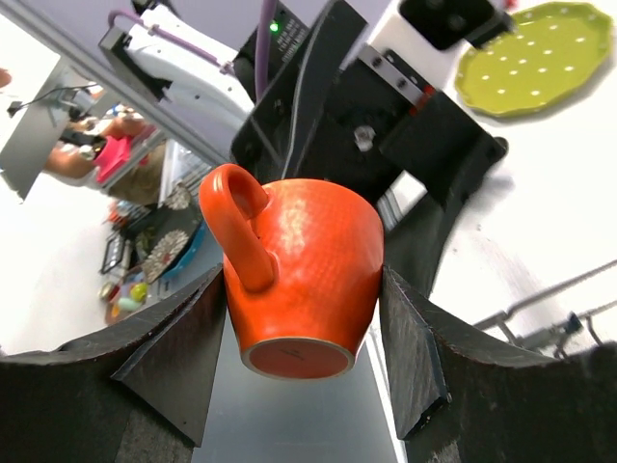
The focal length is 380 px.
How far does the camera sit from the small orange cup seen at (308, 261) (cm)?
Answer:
about 11.9 cm
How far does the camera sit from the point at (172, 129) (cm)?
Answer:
about 70.7 cm
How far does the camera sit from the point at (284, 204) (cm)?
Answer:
about 13.1 cm
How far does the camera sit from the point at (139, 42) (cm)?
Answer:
about 39.8 cm
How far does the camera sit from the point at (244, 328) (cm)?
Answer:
about 12.0 cm
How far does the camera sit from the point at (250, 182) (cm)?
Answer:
about 12.6 cm
